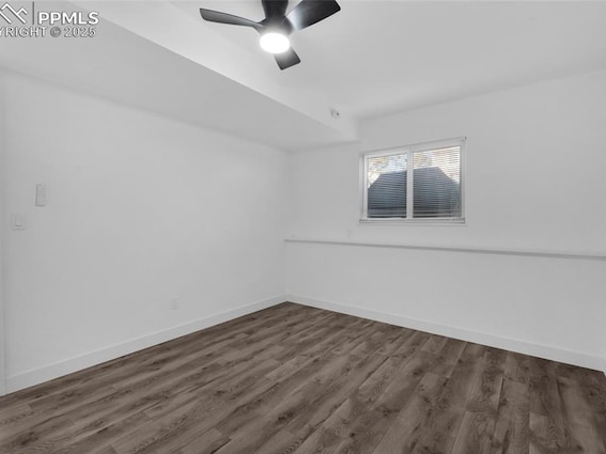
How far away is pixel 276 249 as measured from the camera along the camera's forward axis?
4701 mm

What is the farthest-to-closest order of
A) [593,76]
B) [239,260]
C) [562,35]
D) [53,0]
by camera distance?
[239,260], [593,76], [562,35], [53,0]

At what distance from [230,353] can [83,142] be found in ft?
7.71

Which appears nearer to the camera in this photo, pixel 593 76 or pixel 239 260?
pixel 593 76

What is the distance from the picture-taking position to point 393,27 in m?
2.17

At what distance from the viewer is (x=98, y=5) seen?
1.64m

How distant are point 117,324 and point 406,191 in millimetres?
3572

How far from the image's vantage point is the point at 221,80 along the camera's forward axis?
240cm

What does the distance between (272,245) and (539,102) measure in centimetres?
364

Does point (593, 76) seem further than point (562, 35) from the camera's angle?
Yes

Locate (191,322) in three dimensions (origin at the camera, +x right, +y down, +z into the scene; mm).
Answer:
(-1301, 1115, 3474)

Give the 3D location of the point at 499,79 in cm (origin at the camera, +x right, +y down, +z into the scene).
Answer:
(193, -145, 287)

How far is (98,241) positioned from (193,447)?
6.47 ft

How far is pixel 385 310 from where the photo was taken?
12.7ft

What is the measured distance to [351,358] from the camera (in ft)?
9.28

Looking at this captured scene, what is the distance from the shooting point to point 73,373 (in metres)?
2.52

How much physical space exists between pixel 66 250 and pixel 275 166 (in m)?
2.87

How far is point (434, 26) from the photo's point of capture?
84.3 inches

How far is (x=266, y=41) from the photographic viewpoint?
197 centimetres

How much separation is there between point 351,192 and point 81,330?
341cm

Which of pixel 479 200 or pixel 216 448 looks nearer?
pixel 216 448

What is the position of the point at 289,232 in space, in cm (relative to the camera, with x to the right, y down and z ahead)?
(-23, 9, 494)

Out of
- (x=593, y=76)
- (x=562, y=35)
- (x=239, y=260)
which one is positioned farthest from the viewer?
(x=239, y=260)
